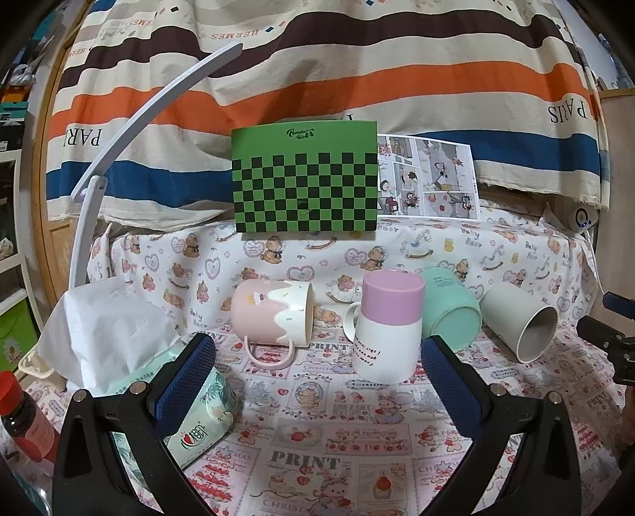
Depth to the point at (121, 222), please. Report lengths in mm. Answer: 305 millimeters
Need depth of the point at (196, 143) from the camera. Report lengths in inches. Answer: 12.0 inches
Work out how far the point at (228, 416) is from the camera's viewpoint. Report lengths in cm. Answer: 16.4 centimeters
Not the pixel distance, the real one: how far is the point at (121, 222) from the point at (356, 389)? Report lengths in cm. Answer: 42.0 centimeters
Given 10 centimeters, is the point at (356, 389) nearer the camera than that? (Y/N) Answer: N
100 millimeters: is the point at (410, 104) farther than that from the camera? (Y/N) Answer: Y
